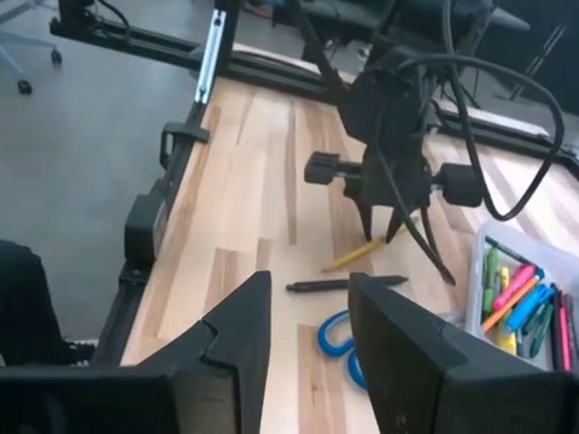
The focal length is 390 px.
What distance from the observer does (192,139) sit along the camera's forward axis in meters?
0.528

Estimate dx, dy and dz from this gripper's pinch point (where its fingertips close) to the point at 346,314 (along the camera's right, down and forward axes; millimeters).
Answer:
(49, 75, 273)

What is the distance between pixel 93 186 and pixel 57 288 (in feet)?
1.688

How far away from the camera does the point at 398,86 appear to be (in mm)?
314

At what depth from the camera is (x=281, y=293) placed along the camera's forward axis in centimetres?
38.5

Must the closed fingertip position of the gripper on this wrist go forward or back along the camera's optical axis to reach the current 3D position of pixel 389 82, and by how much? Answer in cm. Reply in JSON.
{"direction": "forward", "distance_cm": 20.2}

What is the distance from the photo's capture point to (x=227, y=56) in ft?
2.223

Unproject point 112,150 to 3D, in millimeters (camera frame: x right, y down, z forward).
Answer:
(-816, -309, 1771)

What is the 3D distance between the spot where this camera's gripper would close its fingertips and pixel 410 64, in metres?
0.266

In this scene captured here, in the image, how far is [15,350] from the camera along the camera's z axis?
746mm

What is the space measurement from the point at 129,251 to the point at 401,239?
324 millimetres

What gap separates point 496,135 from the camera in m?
0.804

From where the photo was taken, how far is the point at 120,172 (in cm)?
167.6

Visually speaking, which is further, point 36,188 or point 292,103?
point 36,188

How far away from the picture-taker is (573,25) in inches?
142.30

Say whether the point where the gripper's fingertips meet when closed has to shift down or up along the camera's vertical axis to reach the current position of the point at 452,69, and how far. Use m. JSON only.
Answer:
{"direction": "up", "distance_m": 0.144}

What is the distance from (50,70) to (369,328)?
2.573 meters

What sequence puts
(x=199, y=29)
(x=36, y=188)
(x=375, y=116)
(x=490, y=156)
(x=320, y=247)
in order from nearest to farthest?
(x=375, y=116)
(x=320, y=247)
(x=490, y=156)
(x=36, y=188)
(x=199, y=29)

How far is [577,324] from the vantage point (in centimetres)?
44.1

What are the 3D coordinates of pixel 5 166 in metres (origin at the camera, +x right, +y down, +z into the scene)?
(-1.145, -0.202, 1.518)

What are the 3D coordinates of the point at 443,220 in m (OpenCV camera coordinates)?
(0.216, 0.004, 0.559)

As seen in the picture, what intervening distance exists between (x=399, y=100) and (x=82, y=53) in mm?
2597

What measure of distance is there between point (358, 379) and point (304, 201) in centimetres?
23.3

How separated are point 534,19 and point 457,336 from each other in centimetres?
478.3

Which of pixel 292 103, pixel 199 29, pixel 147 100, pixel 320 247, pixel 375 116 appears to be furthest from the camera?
pixel 199 29

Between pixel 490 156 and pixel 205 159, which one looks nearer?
pixel 205 159
